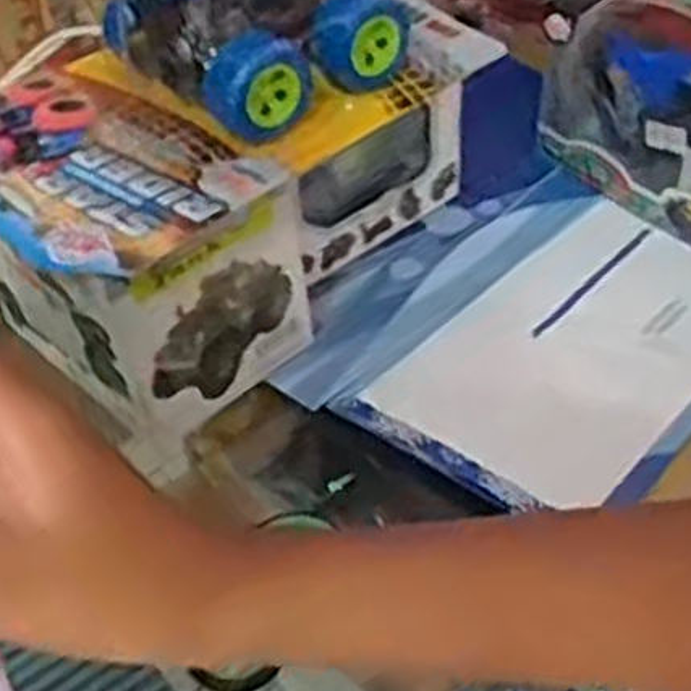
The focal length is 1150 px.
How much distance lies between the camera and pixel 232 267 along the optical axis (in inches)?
17.07

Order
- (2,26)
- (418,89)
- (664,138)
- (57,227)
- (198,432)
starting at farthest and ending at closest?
(2,26) → (198,432) → (664,138) → (418,89) → (57,227)

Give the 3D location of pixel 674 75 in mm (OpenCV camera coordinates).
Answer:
(144, -119, 496)

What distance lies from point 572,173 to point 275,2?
0.198 meters

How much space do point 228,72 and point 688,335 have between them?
0.716ft

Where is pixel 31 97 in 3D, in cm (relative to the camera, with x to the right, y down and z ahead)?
(-12.8, -10.1, 47.0)

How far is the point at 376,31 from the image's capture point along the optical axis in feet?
1.438

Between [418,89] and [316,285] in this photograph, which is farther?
[316,285]

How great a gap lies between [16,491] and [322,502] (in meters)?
0.338

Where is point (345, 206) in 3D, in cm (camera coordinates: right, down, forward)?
(0.0, -6.3, 51.6)

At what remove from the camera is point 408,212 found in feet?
1.757

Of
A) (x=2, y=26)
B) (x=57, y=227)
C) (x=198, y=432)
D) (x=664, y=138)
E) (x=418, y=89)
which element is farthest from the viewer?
(x=2, y=26)

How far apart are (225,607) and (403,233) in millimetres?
277

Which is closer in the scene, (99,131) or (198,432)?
(99,131)

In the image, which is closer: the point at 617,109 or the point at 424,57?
the point at 424,57

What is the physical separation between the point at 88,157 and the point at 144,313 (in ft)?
0.223

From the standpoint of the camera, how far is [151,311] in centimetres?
41.5

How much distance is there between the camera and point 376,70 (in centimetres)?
44.8

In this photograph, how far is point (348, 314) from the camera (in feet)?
1.657

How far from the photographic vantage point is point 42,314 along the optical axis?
463 mm

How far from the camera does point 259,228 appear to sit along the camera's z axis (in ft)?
1.417

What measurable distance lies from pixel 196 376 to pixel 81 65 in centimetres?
14.2

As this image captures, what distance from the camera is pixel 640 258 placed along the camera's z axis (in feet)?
1.708
